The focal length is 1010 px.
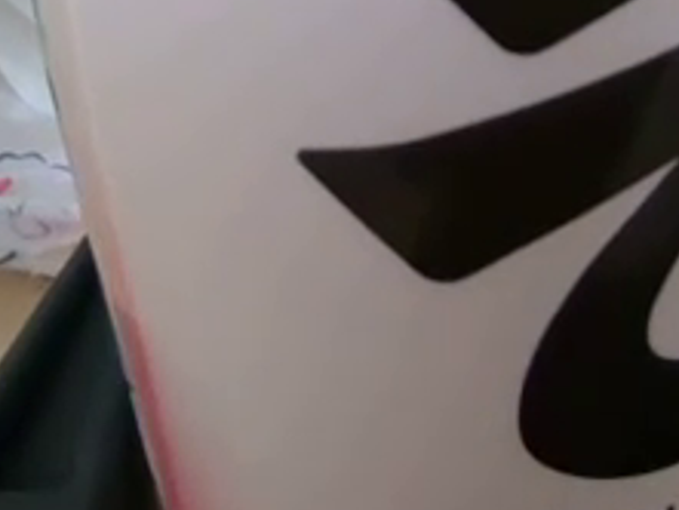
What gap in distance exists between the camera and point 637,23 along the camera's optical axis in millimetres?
55

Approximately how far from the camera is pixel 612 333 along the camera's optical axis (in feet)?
0.214

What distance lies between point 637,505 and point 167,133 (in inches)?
1.70

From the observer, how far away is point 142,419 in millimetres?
81

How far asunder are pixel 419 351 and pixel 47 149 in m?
0.320

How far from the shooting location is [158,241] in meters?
0.066

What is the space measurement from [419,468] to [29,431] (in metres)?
0.037

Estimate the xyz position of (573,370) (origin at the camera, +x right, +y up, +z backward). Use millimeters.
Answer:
(16, -8, -66)

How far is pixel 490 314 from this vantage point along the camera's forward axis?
64 millimetres

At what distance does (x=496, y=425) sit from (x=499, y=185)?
0.018m

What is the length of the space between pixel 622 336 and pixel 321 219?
2.1 cm

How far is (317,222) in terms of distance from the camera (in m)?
0.062

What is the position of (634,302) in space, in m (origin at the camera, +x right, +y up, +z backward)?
(0.019, -0.003, -0.064)

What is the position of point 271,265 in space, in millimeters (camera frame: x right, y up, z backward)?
(-4, -1, -64)

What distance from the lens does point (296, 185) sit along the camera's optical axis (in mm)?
61

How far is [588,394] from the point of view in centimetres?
6.7

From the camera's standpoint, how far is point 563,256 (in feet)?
0.203
